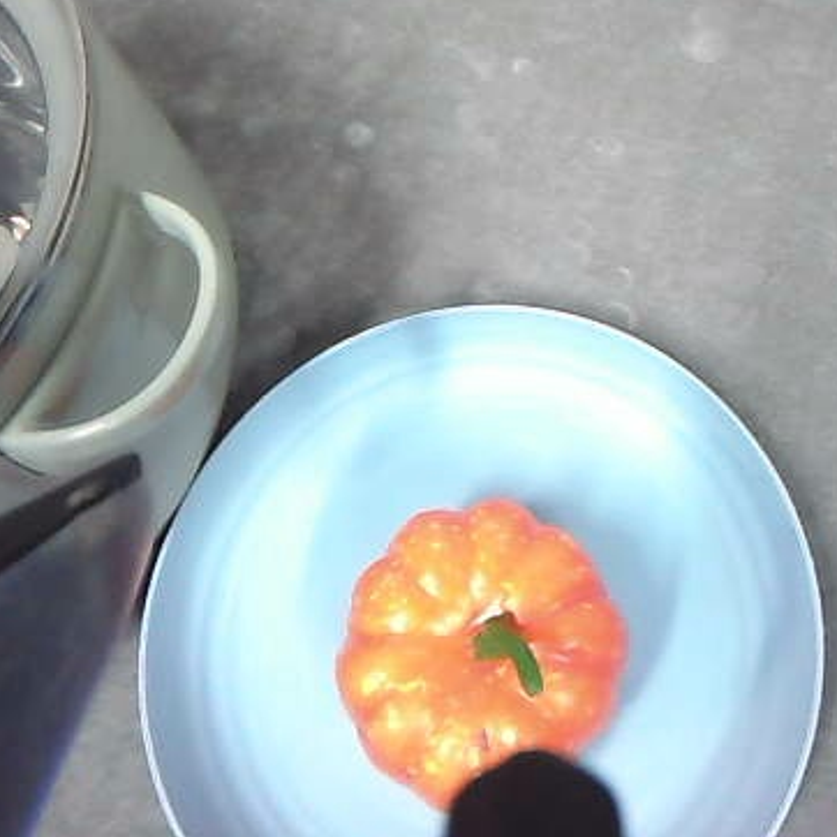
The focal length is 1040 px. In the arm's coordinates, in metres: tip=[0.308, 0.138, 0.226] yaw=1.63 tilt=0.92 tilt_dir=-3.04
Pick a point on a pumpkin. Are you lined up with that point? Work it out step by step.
Pumpkin: pixel (479, 634)
Spot straight below the gripper: (540, 692)
Gap right in the image ≈ -0.016 m
Gap up in the image ≈ 0.015 m
Image right, in the arm's axes = (cos(yaw), sin(yaw)) = (cos(1.63), sin(1.63)) = (-0.059, 0.998)
Image up, in the arm's axes = (-sin(yaw), cos(yaw)) = (-0.998, -0.059)
Move = gap right · image right + gap up · image up = -0.016 · (-0.059, 0.998) + 0.015 · (-0.998, -0.059) = (-0.014, -0.017) m
New position = tip + move = (0.308, 0.138) + (-0.014, -0.017) = (0.294, 0.121) m
Distance to move = √((-0.014)² + (-0.017)²) = 0.022 m
Lined up (within 0.02 m)? 0.022 ≥ 0.02, so no
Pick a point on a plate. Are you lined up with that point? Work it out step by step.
Plate: pixel (685, 470)
Spot straight below the gripper: (540, 692)
Gap right in the image ≈ 0.047 m
Gap up in the image ≈ 0.077 m
Image right, in the arm's axes = (cos(yaw), sin(yaw)) = (cos(1.63), sin(1.63)) = (-0.059, 0.998)
Image up, in the arm's axes = (-sin(yaw), cos(yaw)) = (-0.998, -0.059)
Move = gap right · image right + gap up · image up = 0.047 · (-0.059, 0.998) + 0.077 · (-0.998, -0.059) = (-0.080, 0.042) m
New position = tip + move = (0.308, 0.138) + (-0.080, 0.042) = (0.228, 0.180) m
Distance to move = √((-0.080)² + 0.042²) = 0.090 m
Lined up (within 0.02 m)? 0.090 ≥ 0.02, so no
